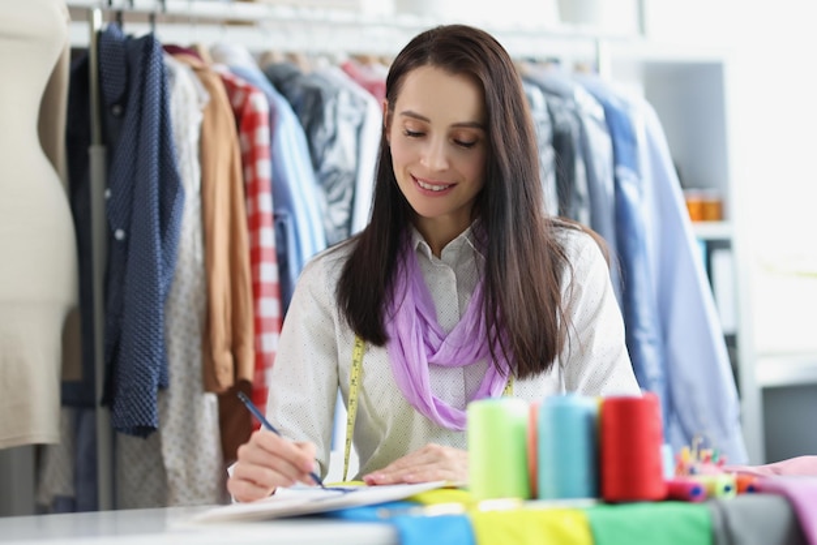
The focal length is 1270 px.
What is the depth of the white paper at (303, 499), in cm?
129.2
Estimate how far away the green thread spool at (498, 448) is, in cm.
128.4
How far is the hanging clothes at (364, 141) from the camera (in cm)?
293.2
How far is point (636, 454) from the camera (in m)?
1.251
